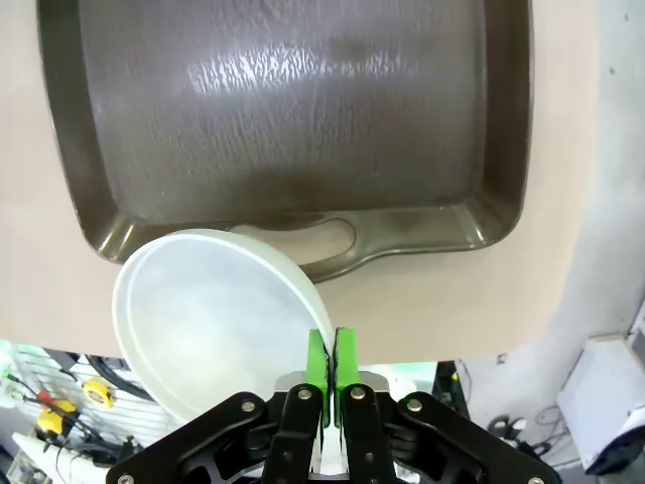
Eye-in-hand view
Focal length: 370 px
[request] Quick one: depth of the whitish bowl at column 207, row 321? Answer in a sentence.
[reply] From the viewpoint of this photo, the whitish bowl at column 207, row 321 is 16.7 cm away.
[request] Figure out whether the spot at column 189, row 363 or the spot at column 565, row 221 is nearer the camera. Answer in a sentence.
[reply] Of the spot at column 565, row 221 and the spot at column 189, row 363, nearest the camera position is the spot at column 189, row 363.
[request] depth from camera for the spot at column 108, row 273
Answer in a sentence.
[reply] The distance from the camera to the spot at column 108, row 273 is 26.6 cm.
